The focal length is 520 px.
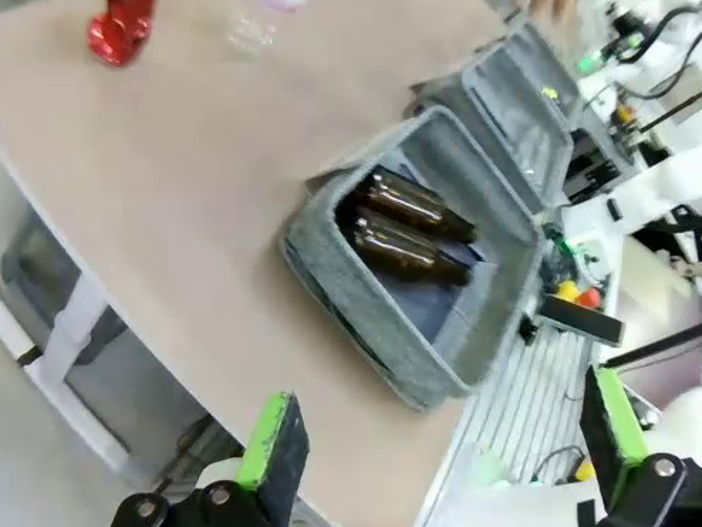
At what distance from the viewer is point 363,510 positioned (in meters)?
0.410

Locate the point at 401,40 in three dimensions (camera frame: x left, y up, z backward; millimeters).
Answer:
(-82, 362, -781)

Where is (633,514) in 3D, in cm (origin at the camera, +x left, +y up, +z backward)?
(-5.1, -4.6, -7.6)

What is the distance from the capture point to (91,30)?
390mm

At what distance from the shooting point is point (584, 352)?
106.5cm

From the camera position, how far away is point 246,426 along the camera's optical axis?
0.376 m

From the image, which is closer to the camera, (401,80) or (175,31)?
(175,31)

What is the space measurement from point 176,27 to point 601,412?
1.725 ft

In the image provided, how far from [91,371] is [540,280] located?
1048mm

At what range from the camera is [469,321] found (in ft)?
1.903

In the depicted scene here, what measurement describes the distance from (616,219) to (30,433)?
1.413 meters

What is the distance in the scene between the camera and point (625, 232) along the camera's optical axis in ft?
3.586

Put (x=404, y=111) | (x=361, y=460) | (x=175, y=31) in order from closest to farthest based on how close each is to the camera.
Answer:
(x=361, y=460) < (x=175, y=31) < (x=404, y=111)

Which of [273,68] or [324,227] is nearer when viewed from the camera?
[324,227]

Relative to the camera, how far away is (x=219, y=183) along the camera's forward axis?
0.448 metres

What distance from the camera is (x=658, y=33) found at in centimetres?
103.6

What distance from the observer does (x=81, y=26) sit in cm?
40.6

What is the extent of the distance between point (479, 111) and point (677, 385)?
92.1cm

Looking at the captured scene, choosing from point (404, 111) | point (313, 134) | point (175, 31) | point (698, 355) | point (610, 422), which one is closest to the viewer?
point (610, 422)

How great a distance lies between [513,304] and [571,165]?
2305mm

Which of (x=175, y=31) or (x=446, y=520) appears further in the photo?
(x=446, y=520)

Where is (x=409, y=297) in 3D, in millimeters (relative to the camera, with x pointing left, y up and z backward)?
(-62, -36, -540)

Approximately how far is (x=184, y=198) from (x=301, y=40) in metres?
0.305
